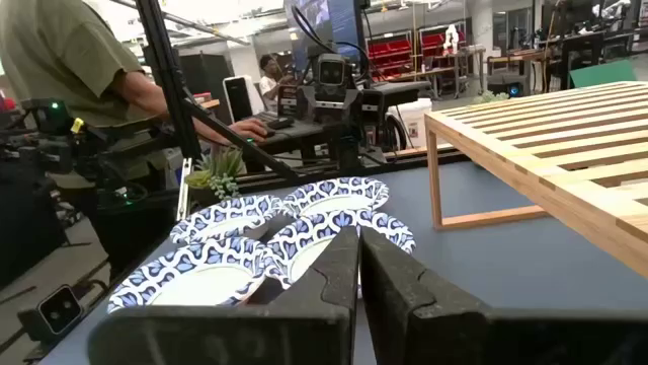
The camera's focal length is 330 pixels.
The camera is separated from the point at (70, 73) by 0.823 m.
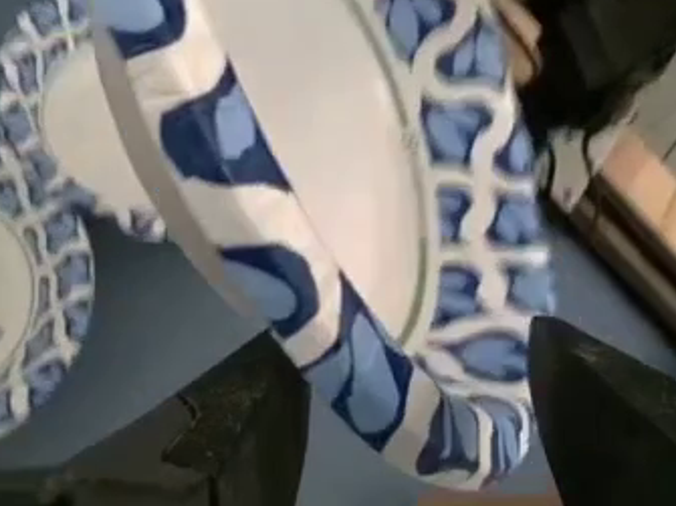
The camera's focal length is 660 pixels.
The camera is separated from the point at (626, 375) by 0.080 m.
